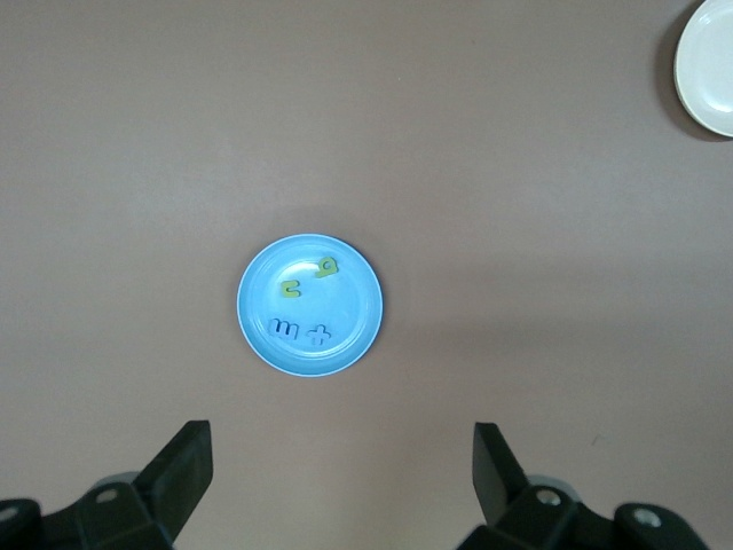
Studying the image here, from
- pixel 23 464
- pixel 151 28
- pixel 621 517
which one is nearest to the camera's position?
pixel 621 517

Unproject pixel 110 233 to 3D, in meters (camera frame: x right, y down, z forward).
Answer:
(-0.363, -0.065, 0.616)

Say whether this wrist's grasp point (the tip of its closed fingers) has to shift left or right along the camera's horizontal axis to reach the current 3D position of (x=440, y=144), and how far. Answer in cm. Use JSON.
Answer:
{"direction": "right", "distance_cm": 10.7}

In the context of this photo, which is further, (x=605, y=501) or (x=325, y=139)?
(x=605, y=501)

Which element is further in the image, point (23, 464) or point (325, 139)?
point (23, 464)

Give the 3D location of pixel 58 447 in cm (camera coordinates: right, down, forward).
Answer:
(-45.9, 24.7, 64.9)

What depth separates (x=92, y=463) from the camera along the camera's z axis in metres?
0.653

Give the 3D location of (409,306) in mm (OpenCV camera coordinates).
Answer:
(56, 38, 637)

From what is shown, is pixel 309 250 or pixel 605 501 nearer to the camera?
pixel 309 250

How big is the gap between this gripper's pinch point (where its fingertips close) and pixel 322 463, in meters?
0.543

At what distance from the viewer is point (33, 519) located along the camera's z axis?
0.099 m

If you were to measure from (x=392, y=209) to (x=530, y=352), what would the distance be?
0.953ft

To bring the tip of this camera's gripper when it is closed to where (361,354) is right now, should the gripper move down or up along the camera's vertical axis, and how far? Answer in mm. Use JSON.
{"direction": "down", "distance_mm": 41}

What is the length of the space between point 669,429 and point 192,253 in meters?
0.752

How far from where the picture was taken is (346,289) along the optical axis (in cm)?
62.7

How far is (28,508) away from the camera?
99 millimetres

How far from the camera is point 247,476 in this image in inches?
25.98

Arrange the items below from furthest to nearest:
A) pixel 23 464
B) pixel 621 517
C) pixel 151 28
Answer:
1. pixel 23 464
2. pixel 151 28
3. pixel 621 517

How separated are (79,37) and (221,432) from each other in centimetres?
57.7

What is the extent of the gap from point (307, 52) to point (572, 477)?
0.728 m

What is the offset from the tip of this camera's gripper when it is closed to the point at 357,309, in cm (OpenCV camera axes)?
(-0.7, -2.0, 46.5)

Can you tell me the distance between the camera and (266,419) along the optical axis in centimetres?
65.1

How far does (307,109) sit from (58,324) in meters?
0.467

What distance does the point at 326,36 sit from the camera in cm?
59.3

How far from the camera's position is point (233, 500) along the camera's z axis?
664 mm

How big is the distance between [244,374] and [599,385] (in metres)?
0.524

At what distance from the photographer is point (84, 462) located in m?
0.652
